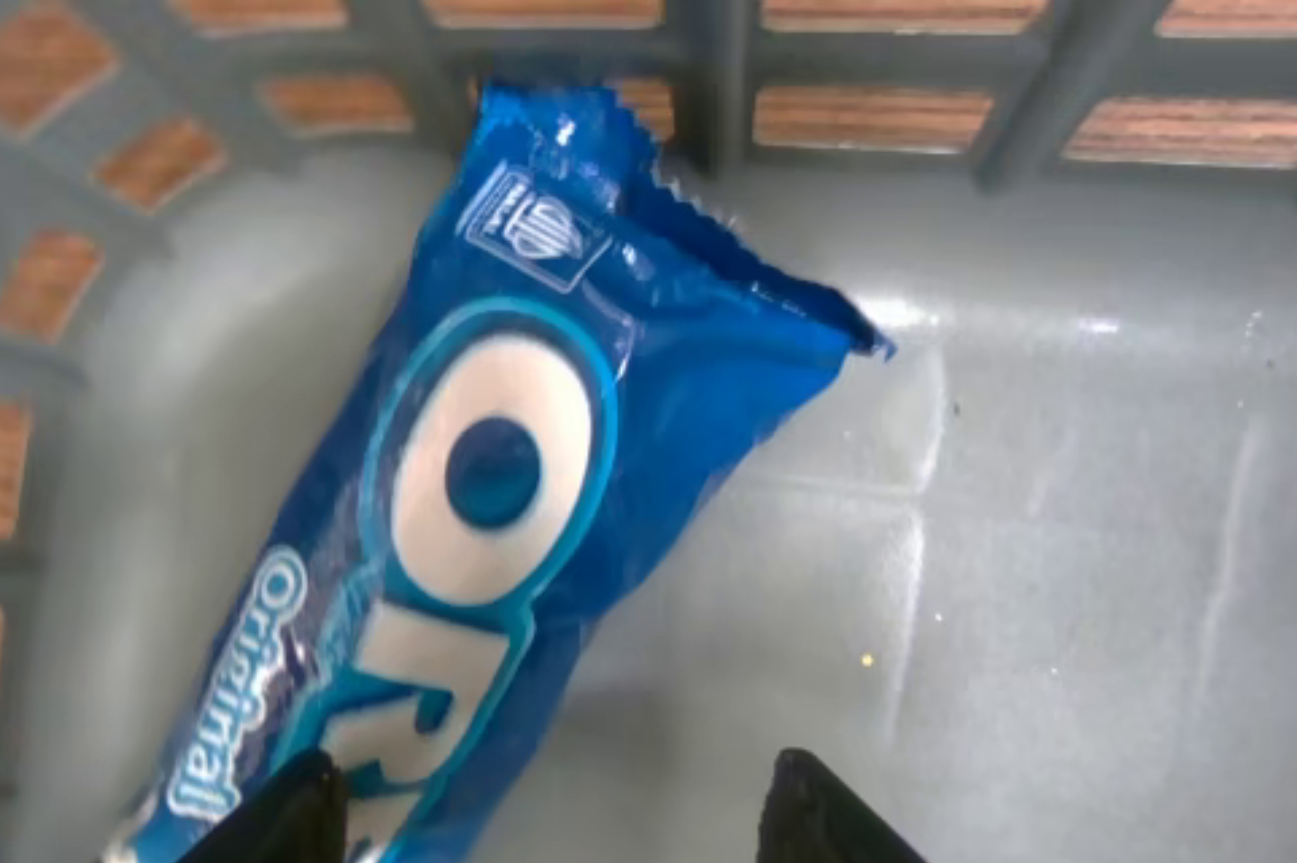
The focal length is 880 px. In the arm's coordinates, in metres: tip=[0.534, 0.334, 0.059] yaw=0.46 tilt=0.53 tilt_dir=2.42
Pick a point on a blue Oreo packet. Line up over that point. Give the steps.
Blue Oreo packet: pixel (599, 351)
Going straight down, the gripper lands at: (581, 731)
Offset right in the image ~ 0.008 m
Offset up in the image ~ 0.047 m
Image right, in the arm's axes = (cos(yaw), sin(yaw)) = (cos(0.46), sin(0.46)) = (0.896, 0.444)
Image up, in the arm's axes = (-sin(yaw), cos(yaw)) = (-0.444, 0.896)
Move = offset right * image right + offset up * image up = 0.008 * (0.896, 0.444) + 0.047 * (-0.444, 0.896) = (-0.014, 0.046) m
Goal = tip + move = (0.534, 0.334) + (-0.014, 0.046) = (0.520, 0.380) m
Length of the move = sqrt((-0.014)**2 + 0.046**2) = 0.048 m
Lined up before moving (within 0.02 m)? 0.048 >= 0.02, so no
